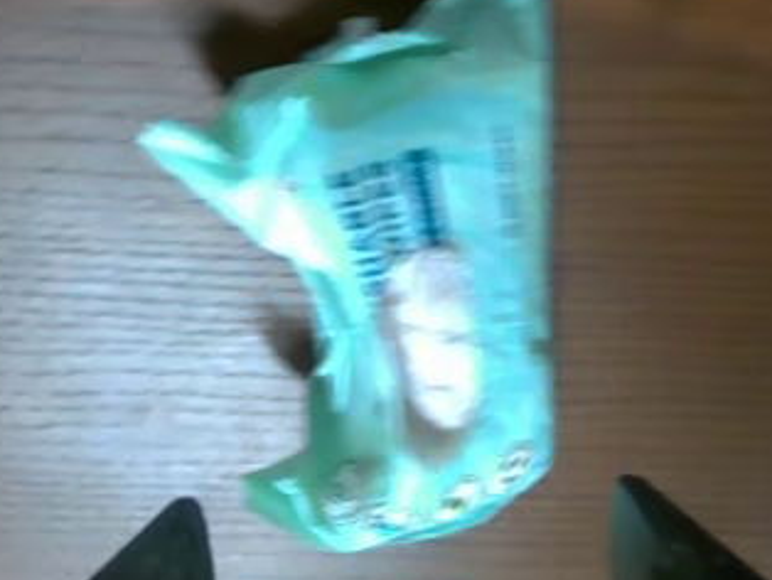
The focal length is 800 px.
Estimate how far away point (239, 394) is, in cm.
19.3
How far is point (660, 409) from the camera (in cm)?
20.9
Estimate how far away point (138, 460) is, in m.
0.199
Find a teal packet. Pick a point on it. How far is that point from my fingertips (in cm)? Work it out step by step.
Where the fingertips would meet: at (387, 557), depth ≈ 9.5 cm
Teal packet: at (372, 156), depth ≈ 13.2 cm
Forward = object depth - fingertip depth = 13.2 - 9.5 = 3.7 cm
Right of the fingertips ≈ -0.2 cm
Down from the fingertips ≈ -5.3 cm
Distance = sqrt(forward^2 + right^2 + down^2) = sqrt(3.7^2 + (-0.2)^2 + (-5.3)^2) = 6.5 cm
